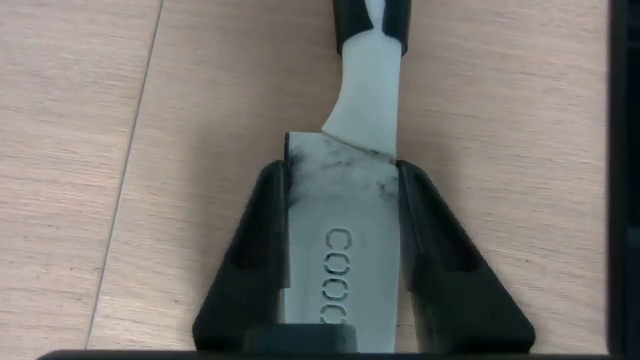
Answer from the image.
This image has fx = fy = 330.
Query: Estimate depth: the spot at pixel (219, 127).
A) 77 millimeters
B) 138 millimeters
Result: B)
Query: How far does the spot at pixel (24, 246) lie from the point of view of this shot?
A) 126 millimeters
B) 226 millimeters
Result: A)
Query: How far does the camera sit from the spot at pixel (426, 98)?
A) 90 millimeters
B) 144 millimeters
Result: B)
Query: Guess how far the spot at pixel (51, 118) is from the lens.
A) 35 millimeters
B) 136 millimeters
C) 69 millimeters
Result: B)
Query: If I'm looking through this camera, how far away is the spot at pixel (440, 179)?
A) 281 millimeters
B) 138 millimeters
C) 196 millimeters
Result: B)
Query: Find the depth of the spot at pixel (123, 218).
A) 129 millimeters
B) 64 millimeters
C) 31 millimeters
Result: A)
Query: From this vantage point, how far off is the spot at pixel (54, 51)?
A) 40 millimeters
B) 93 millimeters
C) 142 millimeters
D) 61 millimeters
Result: C)
